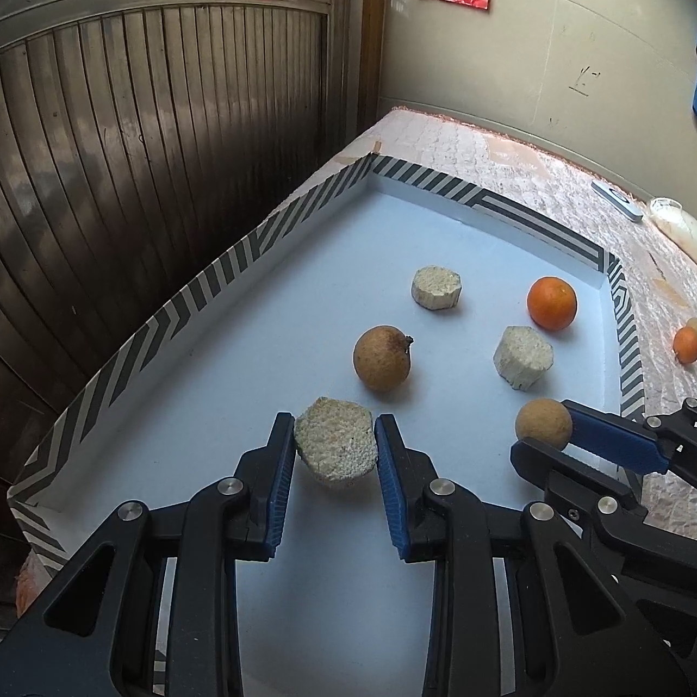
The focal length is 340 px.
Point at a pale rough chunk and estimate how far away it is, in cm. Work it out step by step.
Location: (336, 440)
Edge pixels: (328, 398), (343, 487)
Size in the image = sqrt((343 - 328)^2 + (487 - 398)^2) = 90 px
Real size: about 3.1 cm
Depth = focal length * real size / size in the image = 340 * 3.1 / 90 = 11.7 cm
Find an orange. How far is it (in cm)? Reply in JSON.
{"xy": [550, 295], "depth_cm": 16.4}
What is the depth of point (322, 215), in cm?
22.0
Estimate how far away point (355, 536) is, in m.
0.115
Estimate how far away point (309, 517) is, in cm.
11.9
